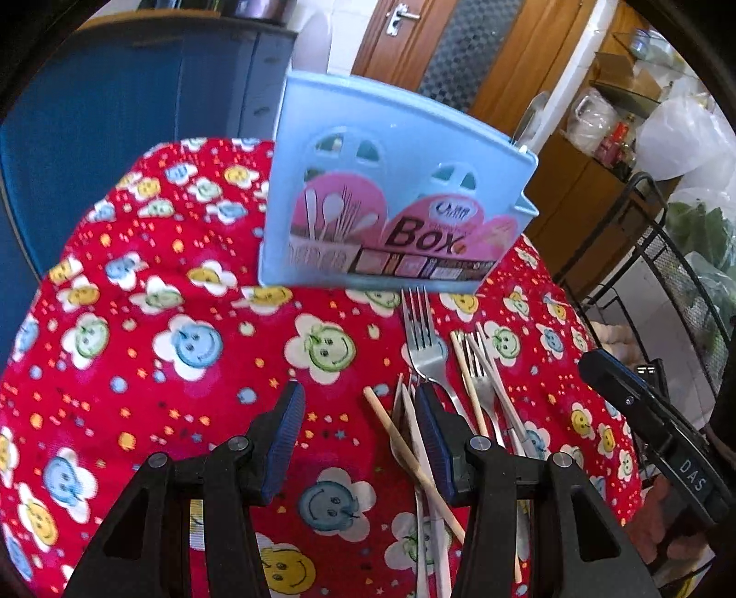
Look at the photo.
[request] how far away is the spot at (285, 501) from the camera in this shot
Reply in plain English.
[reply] I'd say 109 millimeters.
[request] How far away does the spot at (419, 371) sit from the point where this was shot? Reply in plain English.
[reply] Close to 175 millimeters.
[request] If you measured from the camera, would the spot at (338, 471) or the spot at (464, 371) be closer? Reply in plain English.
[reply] Pretty sure it's the spot at (338, 471).
